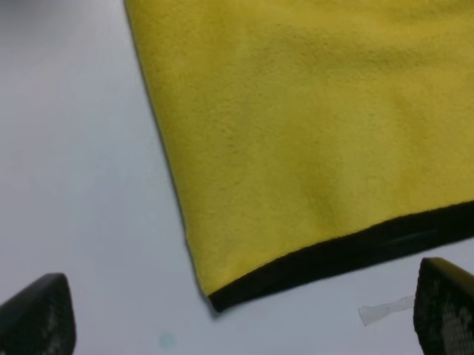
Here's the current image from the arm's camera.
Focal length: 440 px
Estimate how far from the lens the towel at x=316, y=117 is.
0.219 m

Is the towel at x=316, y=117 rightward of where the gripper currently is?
yes

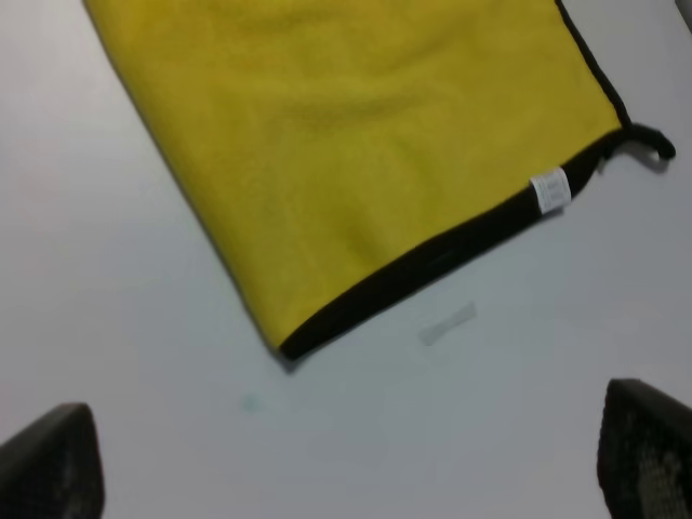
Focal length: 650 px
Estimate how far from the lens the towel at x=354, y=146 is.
0.355 m

